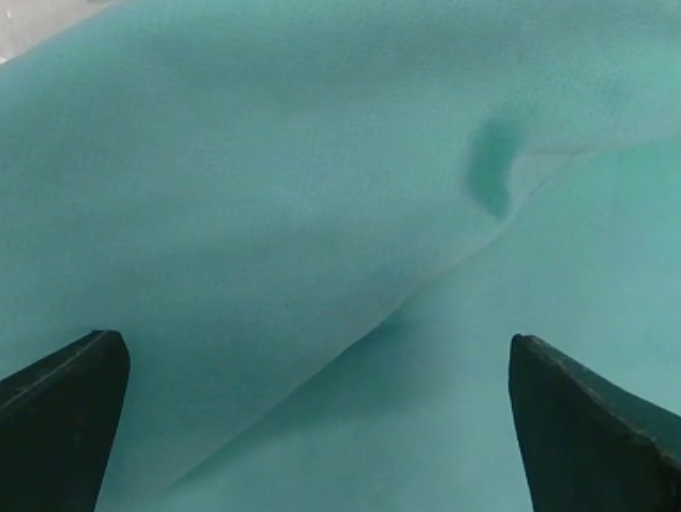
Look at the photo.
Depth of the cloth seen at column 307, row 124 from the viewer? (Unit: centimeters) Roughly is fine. 15 cm.
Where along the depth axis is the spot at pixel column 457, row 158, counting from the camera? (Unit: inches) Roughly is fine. 6 in.
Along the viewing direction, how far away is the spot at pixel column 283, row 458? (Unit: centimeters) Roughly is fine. 18 cm.
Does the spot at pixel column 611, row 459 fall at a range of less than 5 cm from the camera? No.
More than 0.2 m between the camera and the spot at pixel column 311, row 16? No.
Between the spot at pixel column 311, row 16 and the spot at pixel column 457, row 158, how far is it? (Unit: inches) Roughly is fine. 2 in.
